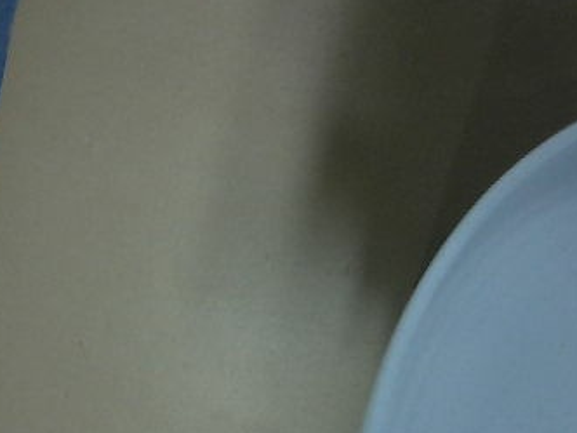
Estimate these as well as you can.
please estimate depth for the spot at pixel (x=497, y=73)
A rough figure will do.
0.24 m
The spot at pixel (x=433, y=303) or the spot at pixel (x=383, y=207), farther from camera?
the spot at pixel (x=383, y=207)
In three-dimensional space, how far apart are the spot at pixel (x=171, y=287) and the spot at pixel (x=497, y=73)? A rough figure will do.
0.12 m
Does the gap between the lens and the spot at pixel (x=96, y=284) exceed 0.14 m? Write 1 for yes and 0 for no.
1
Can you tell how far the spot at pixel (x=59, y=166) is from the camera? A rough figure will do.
0.26 m
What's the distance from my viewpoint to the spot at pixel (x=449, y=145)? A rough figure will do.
0.24 m
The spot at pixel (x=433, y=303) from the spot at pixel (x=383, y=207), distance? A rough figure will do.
0.07 m
